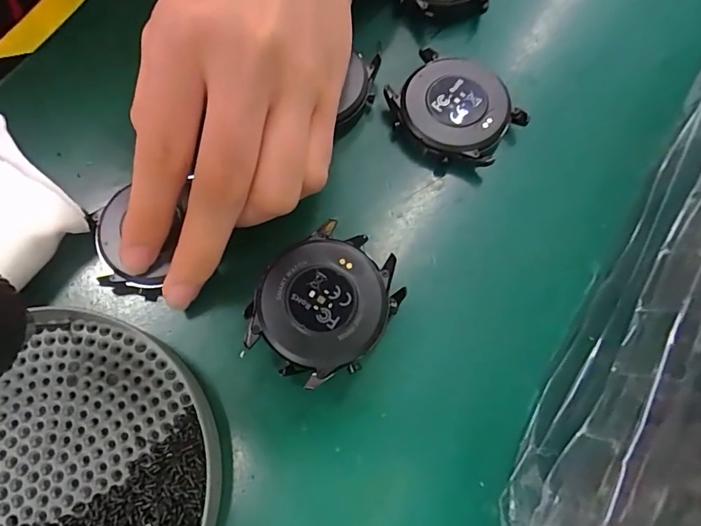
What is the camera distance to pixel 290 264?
0.159 meters

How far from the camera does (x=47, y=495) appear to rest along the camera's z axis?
0.476 feet

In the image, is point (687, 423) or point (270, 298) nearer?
point (687, 423)

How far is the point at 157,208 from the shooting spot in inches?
6.00

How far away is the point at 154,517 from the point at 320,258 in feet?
0.317

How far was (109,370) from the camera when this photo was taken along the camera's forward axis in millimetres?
158

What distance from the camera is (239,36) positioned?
135 mm

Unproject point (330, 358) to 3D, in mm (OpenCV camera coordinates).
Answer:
(-7, 31, 152)

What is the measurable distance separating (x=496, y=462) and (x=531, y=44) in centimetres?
43.3

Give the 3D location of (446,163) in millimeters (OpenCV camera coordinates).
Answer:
(38, -40, 194)

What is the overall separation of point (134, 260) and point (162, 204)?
26mm

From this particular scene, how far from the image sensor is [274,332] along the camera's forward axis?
154 mm

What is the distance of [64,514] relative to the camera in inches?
5.65

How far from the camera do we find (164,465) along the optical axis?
0.145 m

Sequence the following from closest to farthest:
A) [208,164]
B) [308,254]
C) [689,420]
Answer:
[689,420], [208,164], [308,254]

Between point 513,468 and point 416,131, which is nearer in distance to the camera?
point 513,468

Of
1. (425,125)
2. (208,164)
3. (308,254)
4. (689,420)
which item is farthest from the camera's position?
(425,125)

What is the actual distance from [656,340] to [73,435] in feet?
0.581

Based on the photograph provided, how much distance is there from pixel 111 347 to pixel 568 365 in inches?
6.26

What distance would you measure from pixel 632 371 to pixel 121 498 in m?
0.155

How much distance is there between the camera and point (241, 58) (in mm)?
135

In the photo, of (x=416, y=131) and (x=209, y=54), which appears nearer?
(x=209, y=54)

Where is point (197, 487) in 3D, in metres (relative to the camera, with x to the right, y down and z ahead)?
(-0.048, 0.070, 0.141)
